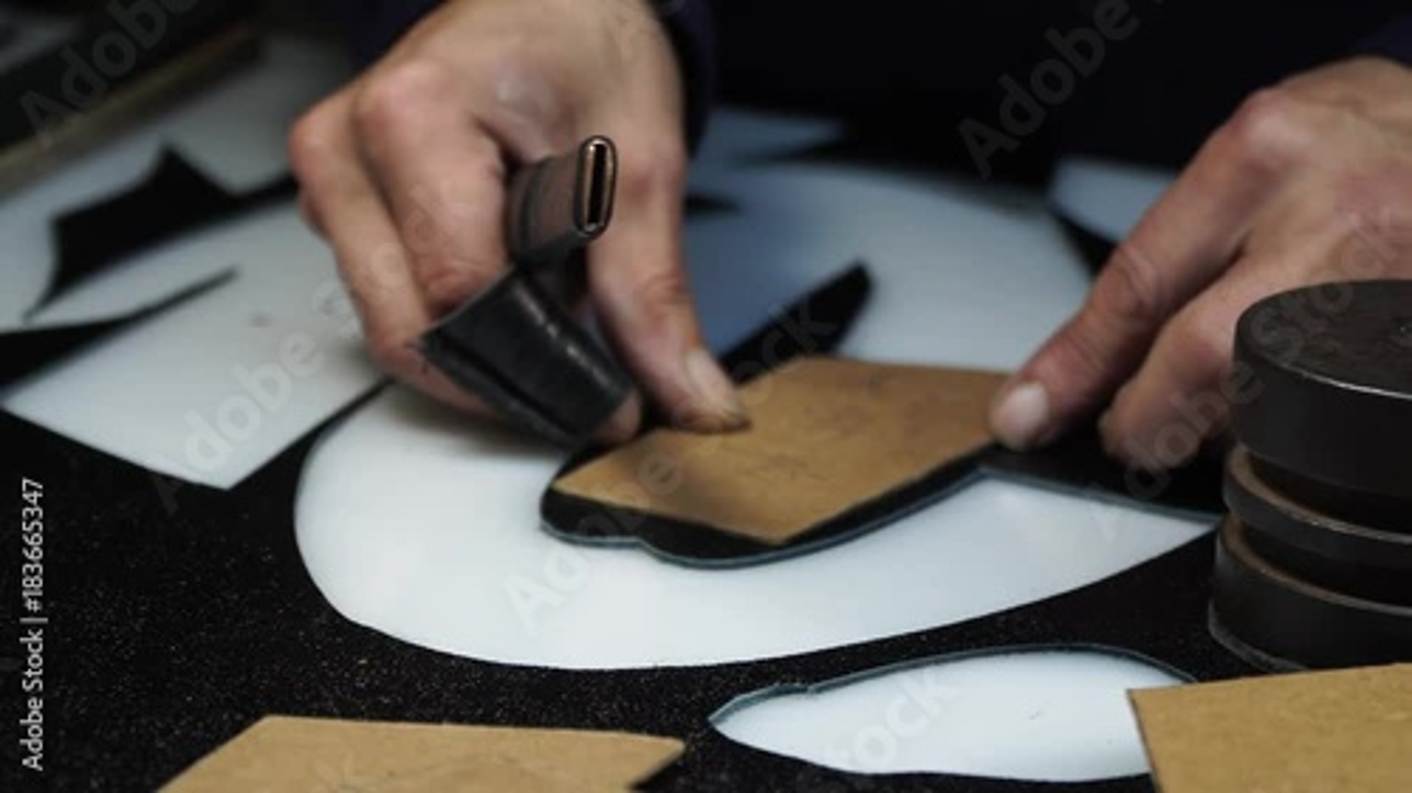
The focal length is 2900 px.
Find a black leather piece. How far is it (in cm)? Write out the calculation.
Position in the image: (936, 483)
Edge pixels: (546, 489), (1218, 461)
Size in pixels = √((1218 − 546)² + (489 − 461)²) = 673 px
Real size ≈ 20.2 cm
Distance = focal length × real size / size in pixels = 2900 × 20.2 / 673 = 87.0 cm
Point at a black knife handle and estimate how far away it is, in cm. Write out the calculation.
Position in the image: (529, 320)
Edge pixels: (521, 424), (563, 156)
Size in pixels = √((563 − 521)² + (424 − 156)²) = 271 px
Real size ≈ 8.2 cm
Distance = focal length × real size / size in pixels = 2900 × 8.2 / 271 = 87.7 cm
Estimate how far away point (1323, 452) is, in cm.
73.7
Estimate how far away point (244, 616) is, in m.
0.805
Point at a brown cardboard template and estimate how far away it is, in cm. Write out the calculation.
Position in the image: (422, 757)
Edge pixels: (168, 785), (676, 757)
Size in pixels = √((676 − 168)² + (785 − 757)²) = 509 px
Real size ≈ 12.7 cm
Distance = focal length × real size / size in pixels = 2900 × 12.7 / 509 = 72.4 cm
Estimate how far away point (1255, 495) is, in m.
0.761
